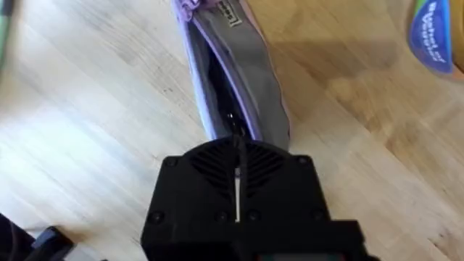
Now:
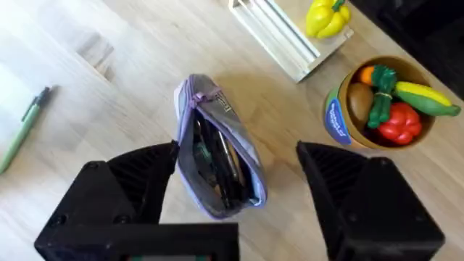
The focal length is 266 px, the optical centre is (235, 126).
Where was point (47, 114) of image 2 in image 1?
[17, 25]
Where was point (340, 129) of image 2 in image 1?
[436, 50]
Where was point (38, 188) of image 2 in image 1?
[33, 116]
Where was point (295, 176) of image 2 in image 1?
[345, 114]
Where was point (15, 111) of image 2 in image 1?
out of view
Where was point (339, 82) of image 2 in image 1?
out of view
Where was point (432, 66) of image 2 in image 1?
out of view
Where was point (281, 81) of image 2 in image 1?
out of view
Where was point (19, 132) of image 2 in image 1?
out of view
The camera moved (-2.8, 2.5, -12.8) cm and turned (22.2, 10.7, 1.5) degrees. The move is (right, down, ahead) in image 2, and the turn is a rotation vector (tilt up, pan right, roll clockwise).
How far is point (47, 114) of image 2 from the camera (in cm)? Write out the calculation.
Match in image 1: (17, 25)
Lens distortion: small
Corrected for the turn = (17, 25) rotated by (-22.2, -10.7, -1.5) degrees = (-62, 131)
Disparity in x = -62 − 47 = -109 px
Pixels from centre = -62 − 235 = -297 px
Depth = (focal length × move right − pixels from centre × move ahead) / disparity = (266 × (-2.8) − (-297) × (-12.8)) / (-109) = (-744.8 − 3801.6) / (-109) = -4546.4 / (-109) = 41.7 cm
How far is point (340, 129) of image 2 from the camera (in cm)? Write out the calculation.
Match in image 1: (436, 50)
Lens distortion: small
Corrected for the turn = (436, 50) rotated by (-22.2, -10.7, -1.5) degrees = (361, 154)
Disparity in y = 154 − 129 = 25 px
Pixels from centre = 154 − 126 = 28 px
Depth = (focal length × move down − pixels from centre × move ahead) / disparity = (266 × 2.5 − 28 × (-12.8)) / 25 = (665 − (-358.4)) / 25 = 1023.4 / 25 = 40.9 cm
